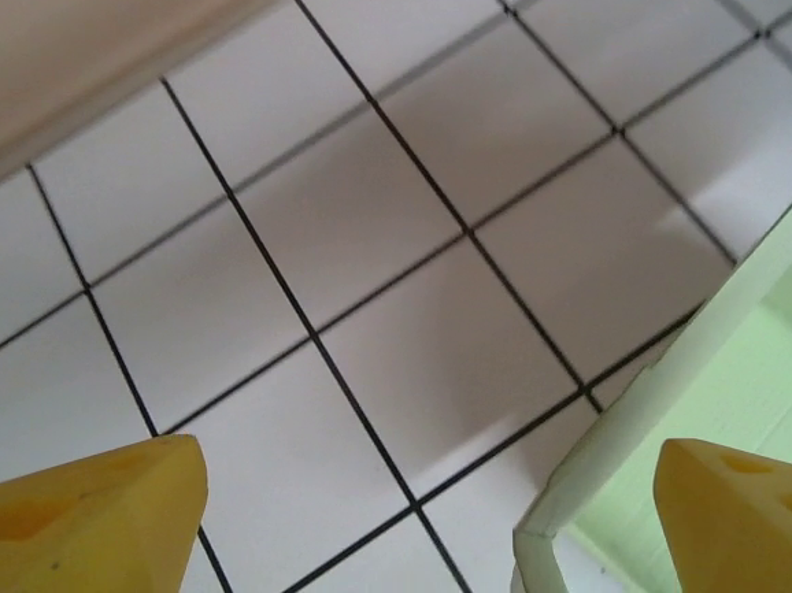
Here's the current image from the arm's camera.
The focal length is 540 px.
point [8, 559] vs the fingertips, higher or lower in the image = lower
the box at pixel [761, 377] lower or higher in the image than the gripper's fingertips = higher
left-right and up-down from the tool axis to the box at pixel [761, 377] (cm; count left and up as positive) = [-16.0, -8.9]
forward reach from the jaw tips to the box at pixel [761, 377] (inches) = 5.5
